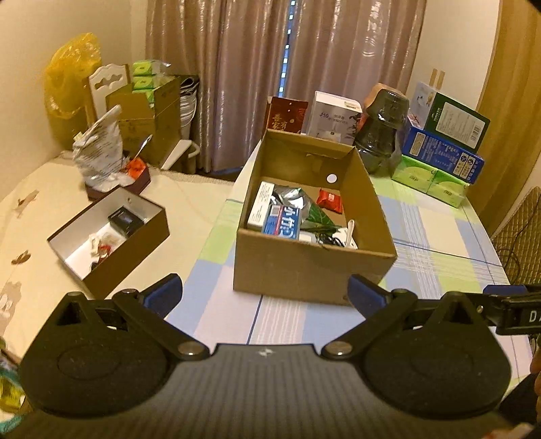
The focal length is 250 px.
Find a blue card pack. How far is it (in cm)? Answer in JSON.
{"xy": [282, 221], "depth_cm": 38.2}
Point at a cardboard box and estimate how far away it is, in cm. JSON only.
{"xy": [271, 265], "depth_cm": 32.6}
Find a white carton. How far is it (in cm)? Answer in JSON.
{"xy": [335, 116], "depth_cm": 63.8}
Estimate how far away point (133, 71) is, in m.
1.10
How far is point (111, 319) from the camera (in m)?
0.08
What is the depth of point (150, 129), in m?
1.02
